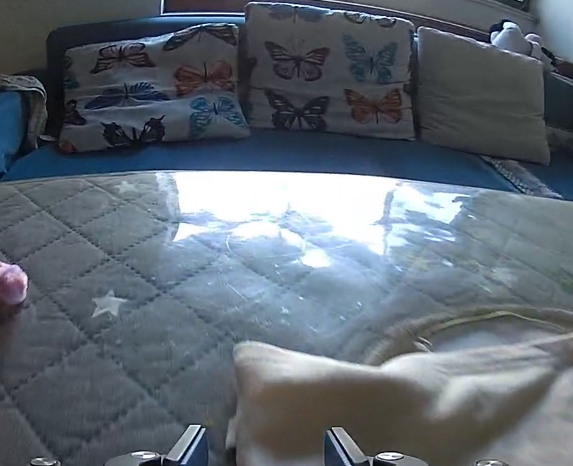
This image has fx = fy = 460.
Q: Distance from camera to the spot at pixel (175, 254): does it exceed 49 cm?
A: no
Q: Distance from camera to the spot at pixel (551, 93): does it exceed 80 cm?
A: yes
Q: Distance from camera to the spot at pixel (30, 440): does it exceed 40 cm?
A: no
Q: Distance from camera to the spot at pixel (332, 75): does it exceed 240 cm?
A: no
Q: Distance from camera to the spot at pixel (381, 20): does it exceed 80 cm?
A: yes
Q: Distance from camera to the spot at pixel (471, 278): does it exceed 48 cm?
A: no
